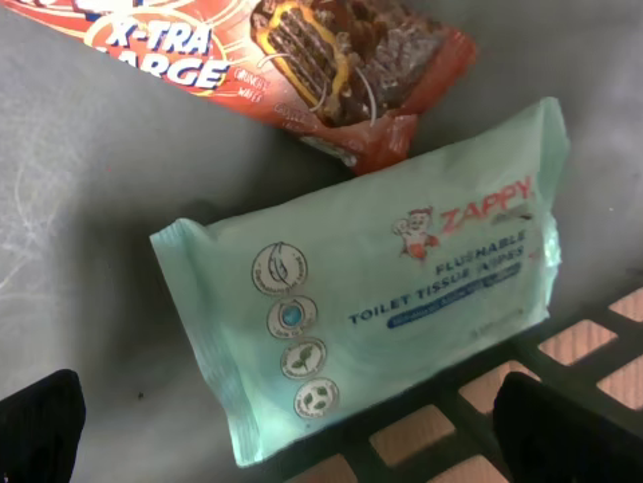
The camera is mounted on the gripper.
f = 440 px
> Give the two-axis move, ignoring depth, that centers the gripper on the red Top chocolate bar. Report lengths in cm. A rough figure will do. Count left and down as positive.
[-1, -6]
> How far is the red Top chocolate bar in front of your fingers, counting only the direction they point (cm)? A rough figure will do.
5
